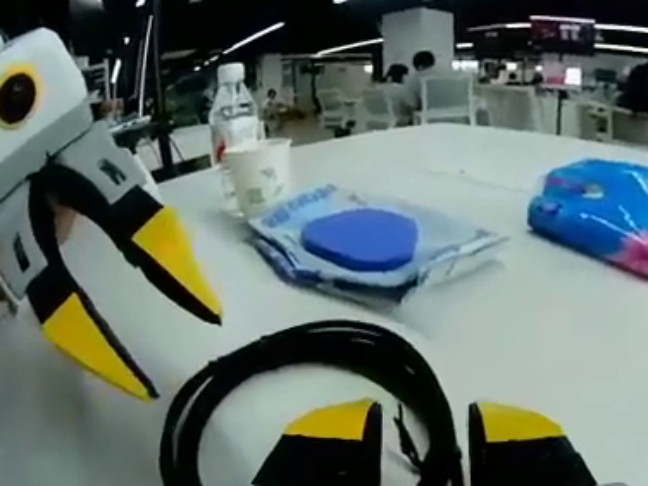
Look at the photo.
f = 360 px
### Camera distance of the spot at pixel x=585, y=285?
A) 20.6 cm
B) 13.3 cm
A

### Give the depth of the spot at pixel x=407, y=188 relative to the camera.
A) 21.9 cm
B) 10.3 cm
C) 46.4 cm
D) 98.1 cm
C

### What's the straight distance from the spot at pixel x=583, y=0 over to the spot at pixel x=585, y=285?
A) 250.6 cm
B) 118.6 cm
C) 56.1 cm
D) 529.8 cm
D

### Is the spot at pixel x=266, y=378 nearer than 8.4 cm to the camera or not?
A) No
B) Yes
A

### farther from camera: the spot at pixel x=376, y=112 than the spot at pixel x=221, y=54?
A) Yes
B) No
B

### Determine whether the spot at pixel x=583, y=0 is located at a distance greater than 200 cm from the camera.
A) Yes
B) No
A

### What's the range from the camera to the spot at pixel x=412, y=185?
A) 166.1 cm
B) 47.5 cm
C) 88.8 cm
B

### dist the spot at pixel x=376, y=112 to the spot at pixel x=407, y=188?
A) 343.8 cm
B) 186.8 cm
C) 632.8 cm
A

